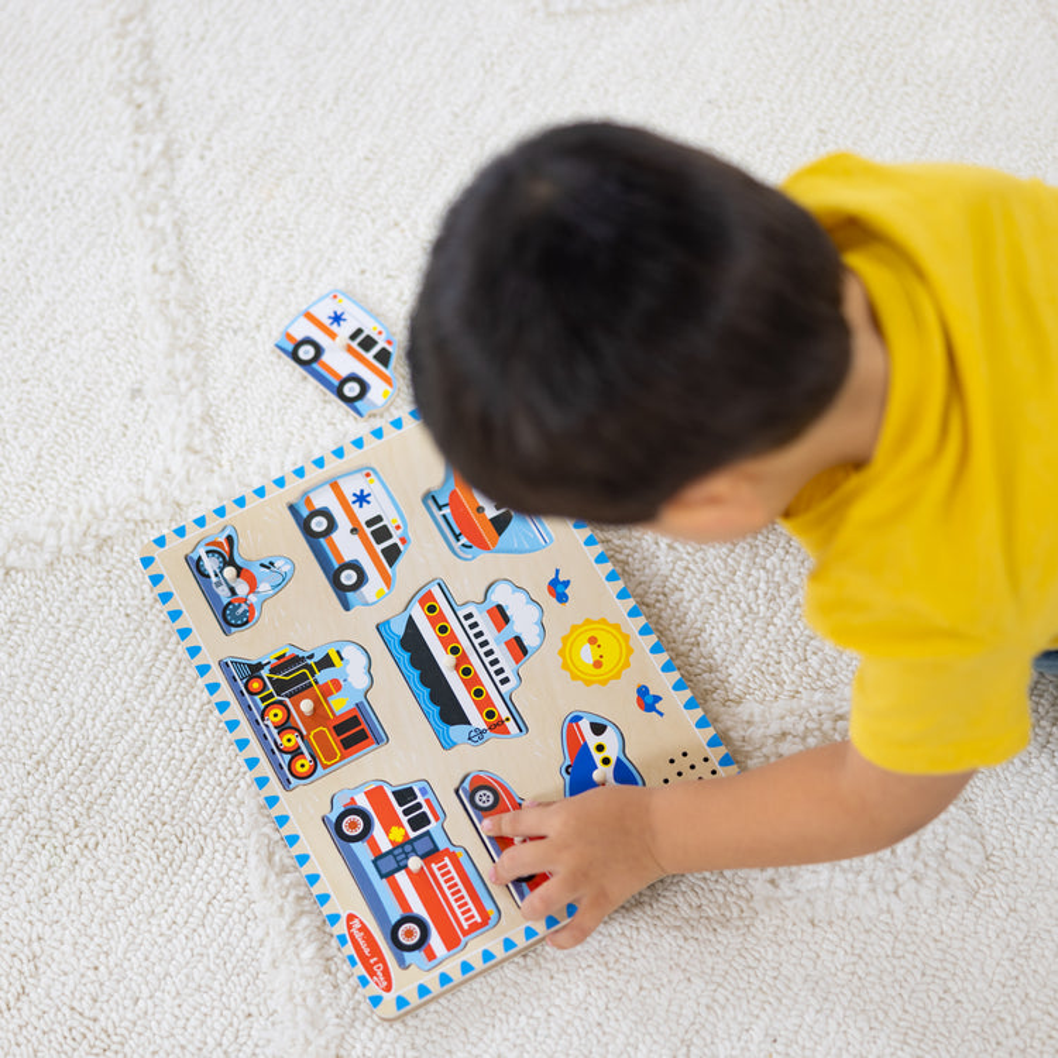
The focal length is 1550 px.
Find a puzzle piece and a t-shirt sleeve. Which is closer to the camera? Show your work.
Puzzle piece: at (343, 351), depth ≈ 102.3 cm
T-shirt sleeve: at (941, 711), depth ≈ 72.2 cm
Depths: 72.2 < 102.3
Answer: t-shirt sleeve
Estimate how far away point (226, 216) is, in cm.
107.0
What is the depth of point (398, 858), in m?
0.903
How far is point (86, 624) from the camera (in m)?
0.973
